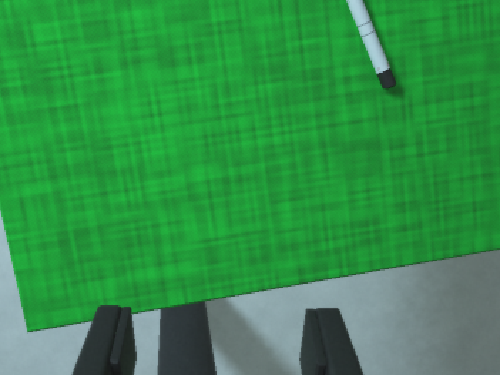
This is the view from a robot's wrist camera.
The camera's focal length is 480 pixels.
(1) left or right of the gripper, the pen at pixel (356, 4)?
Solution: right
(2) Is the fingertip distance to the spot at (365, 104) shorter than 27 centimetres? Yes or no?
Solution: yes
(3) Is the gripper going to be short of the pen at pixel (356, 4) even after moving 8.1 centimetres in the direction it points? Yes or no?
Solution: yes
